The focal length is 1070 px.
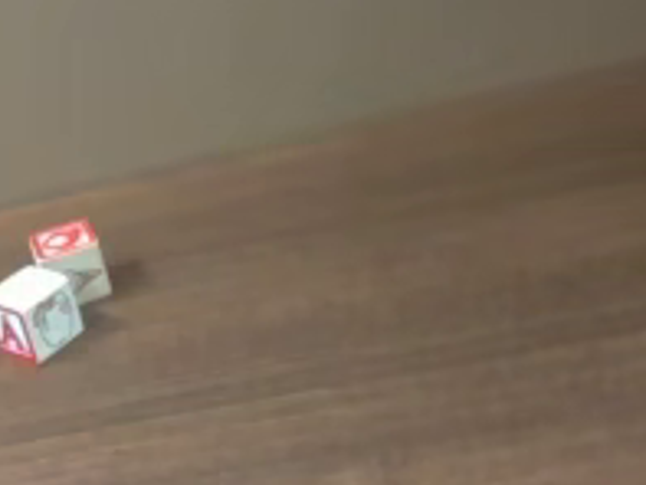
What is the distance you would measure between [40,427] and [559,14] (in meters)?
0.39

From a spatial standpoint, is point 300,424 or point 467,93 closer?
point 300,424

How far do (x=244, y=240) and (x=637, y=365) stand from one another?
19.8 centimetres

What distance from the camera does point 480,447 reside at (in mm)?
384

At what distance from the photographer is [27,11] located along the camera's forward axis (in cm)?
56.7

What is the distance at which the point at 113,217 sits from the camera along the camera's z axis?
577 millimetres

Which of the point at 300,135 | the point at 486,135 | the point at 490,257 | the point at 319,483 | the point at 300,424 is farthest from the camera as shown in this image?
the point at 300,135

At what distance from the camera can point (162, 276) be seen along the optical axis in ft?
1.69

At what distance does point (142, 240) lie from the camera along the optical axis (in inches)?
21.63

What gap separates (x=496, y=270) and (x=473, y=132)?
0.470 feet

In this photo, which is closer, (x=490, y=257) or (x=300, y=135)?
(x=490, y=257)

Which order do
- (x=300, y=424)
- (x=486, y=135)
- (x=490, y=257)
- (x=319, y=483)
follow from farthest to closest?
(x=486, y=135)
(x=490, y=257)
(x=300, y=424)
(x=319, y=483)

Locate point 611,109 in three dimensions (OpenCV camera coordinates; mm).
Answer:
(149, -71, 604)

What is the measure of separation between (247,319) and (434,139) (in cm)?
18.5

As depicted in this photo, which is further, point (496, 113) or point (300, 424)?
point (496, 113)

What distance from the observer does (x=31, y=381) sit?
450mm

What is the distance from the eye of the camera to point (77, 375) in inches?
17.74

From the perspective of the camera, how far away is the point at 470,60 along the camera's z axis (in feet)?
2.10

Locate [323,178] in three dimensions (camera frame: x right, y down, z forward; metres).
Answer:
(-0.002, -0.035, 0.584)

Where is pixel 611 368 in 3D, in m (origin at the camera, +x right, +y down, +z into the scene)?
(0.101, 0.045, 0.413)

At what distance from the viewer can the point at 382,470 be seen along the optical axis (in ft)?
1.24

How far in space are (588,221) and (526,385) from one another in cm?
12.3

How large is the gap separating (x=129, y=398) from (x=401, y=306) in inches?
4.77
